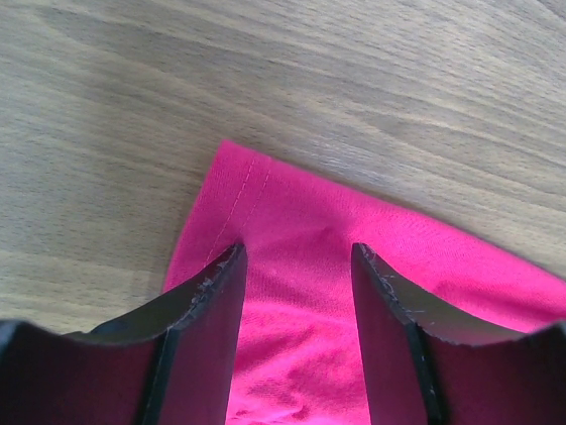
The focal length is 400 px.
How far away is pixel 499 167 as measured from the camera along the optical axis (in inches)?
6.83

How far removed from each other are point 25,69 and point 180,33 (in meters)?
0.051

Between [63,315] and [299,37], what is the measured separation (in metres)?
0.137

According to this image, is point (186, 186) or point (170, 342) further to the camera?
point (186, 186)

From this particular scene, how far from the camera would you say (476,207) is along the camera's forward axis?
176 millimetres

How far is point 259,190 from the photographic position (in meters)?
0.152

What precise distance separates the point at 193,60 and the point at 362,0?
67 millimetres

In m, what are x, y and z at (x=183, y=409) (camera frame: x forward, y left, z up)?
(0.074, 0.018, -0.036)

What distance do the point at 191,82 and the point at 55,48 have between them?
44 mm

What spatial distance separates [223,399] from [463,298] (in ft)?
0.423

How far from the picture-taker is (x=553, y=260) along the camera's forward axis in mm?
193

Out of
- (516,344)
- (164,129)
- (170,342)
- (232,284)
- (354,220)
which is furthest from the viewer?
(354,220)

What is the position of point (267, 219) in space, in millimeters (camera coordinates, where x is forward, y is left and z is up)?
(156, 6, -2)

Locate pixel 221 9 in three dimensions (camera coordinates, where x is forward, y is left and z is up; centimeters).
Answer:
(13.7, 2.1, 7.1)

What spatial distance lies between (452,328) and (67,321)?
142mm

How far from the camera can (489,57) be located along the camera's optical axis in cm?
15.9

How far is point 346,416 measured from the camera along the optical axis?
184mm

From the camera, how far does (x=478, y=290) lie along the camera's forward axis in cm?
18.6

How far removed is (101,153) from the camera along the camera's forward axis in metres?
0.141

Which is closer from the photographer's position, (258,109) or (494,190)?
(258,109)

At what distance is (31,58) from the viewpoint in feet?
0.427

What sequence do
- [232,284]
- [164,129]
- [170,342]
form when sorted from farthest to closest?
[164,129] → [232,284] → [170,342]

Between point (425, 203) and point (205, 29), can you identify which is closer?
point (205, 29)
